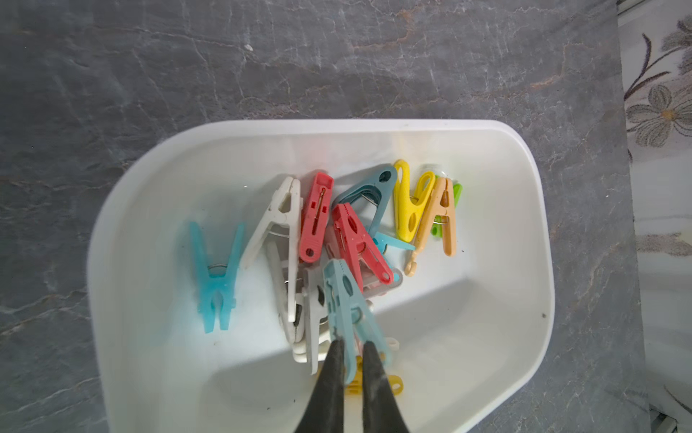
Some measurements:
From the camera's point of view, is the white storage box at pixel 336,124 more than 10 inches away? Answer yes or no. No
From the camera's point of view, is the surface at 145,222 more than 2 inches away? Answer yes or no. Yes
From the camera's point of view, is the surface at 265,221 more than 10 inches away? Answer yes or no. No
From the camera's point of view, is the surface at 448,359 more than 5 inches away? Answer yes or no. Yes
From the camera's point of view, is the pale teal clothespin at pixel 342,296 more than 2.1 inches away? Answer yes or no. Yes
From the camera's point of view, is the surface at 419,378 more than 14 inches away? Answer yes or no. No
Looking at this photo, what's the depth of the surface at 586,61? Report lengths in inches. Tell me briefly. Close to 14.0 inches.
